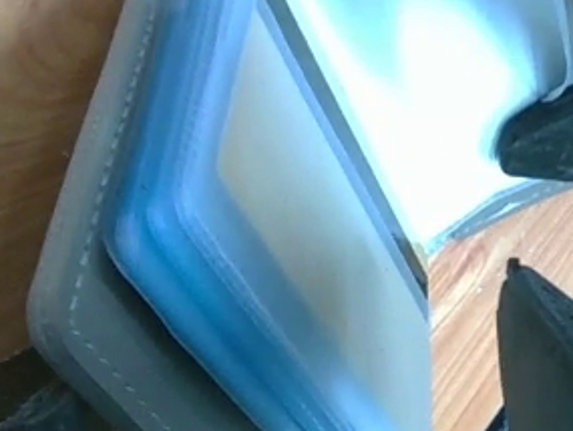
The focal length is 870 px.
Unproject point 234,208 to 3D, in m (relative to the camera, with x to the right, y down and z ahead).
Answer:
(-0.006, -0.001, 0.106)

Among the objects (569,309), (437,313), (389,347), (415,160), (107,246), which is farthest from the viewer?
(437,313)

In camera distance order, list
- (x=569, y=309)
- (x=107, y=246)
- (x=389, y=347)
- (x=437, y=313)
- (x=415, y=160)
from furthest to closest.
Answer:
(x=437, y=313) → (x=415, y=160) → (x=389, y=347) → (x=569, y=309) → (x=107, y=246)

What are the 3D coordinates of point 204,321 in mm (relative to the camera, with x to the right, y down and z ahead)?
(-9, 12, 103)

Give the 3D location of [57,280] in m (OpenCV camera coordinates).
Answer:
(-0.024, 0.007, 0.095)

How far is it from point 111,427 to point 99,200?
0.088 feet

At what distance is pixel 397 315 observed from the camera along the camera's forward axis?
15.9 centimetres

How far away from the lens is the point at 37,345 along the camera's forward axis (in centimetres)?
9.6

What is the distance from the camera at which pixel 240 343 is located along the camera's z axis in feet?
0.35

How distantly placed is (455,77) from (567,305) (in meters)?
0.06

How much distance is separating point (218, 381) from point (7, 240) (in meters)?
0.04

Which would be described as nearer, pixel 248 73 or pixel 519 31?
pixel 248 73

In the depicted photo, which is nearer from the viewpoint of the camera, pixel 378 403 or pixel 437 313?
pixel 378 403

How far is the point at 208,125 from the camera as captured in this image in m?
0.10

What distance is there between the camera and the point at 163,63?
0.11 metres

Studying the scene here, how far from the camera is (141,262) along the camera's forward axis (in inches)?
3.80

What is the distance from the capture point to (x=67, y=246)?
0.322 ft

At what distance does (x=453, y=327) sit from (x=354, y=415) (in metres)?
0.11

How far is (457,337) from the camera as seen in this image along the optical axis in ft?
0.77

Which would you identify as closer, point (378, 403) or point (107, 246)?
point (107, 246)

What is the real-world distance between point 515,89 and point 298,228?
0.07m

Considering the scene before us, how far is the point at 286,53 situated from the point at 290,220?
32 mm

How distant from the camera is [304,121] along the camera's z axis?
0.14 meters
